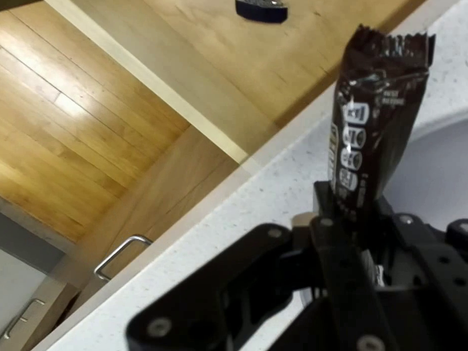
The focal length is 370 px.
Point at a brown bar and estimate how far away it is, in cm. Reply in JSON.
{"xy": [381, 115], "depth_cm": 11.5}
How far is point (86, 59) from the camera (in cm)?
116.8
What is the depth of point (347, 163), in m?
0.129
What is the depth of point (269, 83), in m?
0.365
